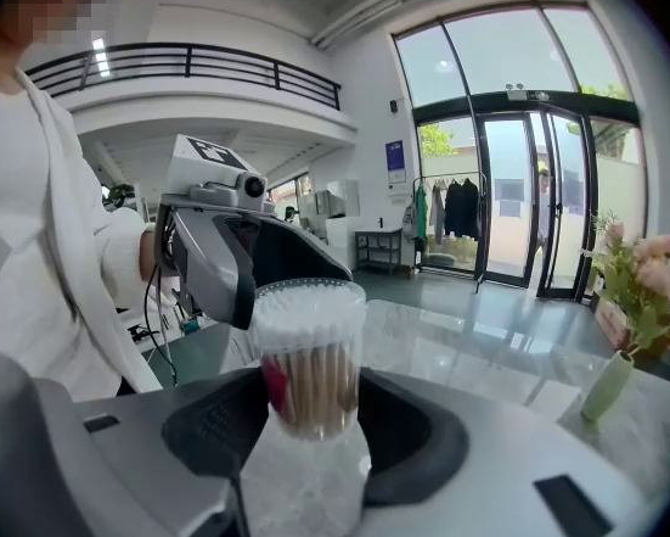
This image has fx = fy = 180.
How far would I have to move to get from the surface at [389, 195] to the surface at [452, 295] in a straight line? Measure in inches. 70.0
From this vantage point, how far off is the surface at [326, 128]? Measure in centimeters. 253.5
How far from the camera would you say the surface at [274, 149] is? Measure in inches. 129.7
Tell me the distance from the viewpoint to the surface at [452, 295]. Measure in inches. 82.5
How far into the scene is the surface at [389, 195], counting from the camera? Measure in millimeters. 2868
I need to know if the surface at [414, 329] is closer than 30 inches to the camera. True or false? True
